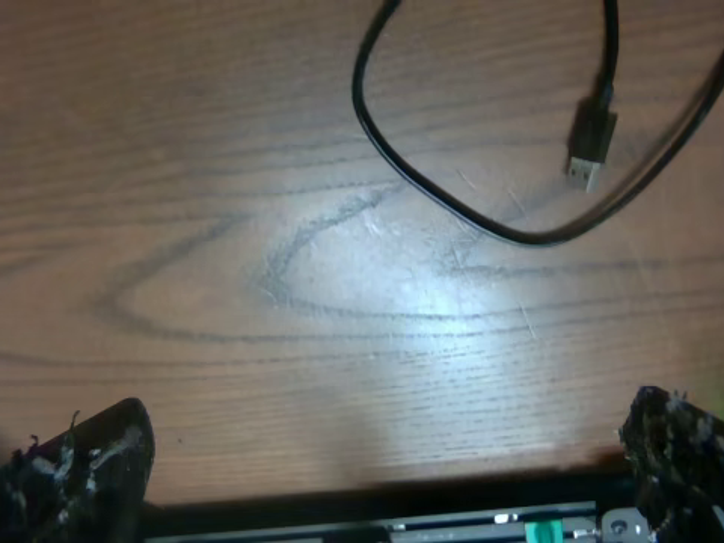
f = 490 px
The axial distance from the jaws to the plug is 14.1 cm.
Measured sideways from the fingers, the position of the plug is 9.1 cm to the right.
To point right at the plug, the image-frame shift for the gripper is up.
